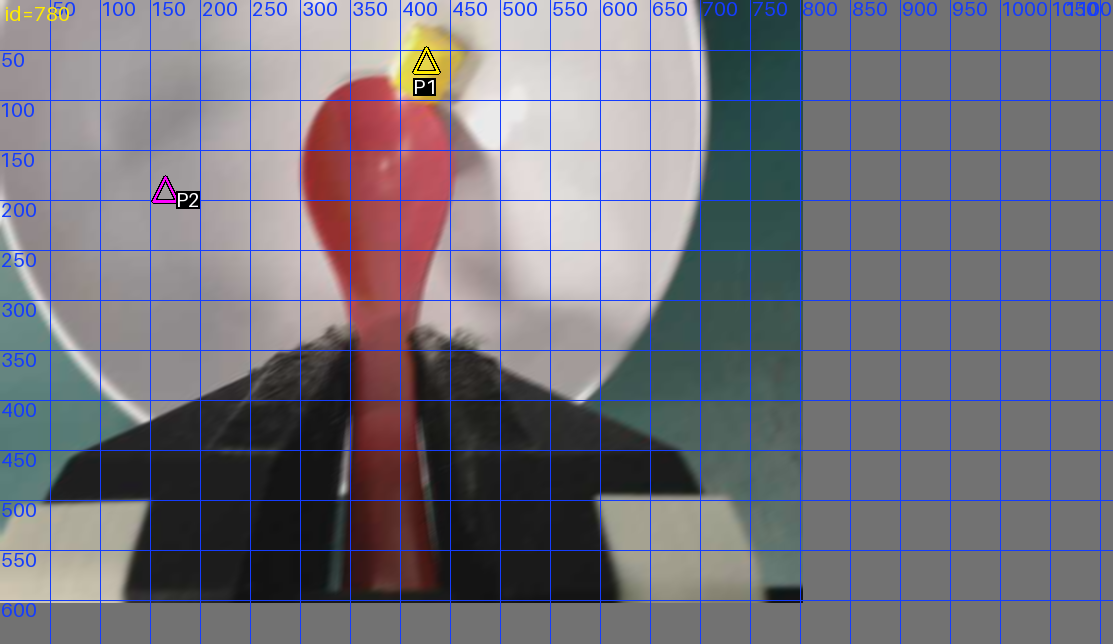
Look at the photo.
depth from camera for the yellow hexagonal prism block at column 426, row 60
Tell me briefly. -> About 0.194 m.
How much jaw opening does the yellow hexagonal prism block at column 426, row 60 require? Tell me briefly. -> Roughly 0.016 m.
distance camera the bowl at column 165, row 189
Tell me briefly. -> Looks like 0.213 m.
